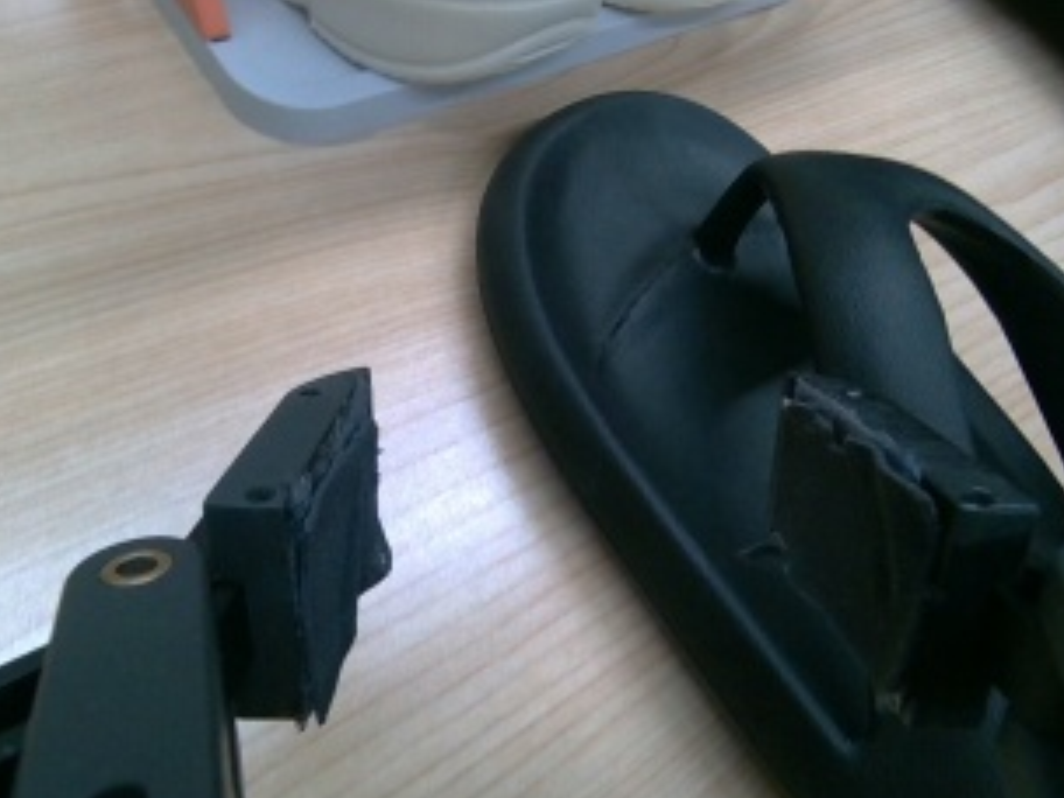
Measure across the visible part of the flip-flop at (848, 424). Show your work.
Real size ≈ 11.5 cm
Endpoints: (635, 574), (1062, 275)
Size in the image = √((1062 - 635)² + (574 - 275)²) = 521 px
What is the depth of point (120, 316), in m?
0.168
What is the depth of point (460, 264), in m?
0.199
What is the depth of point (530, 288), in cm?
17.6
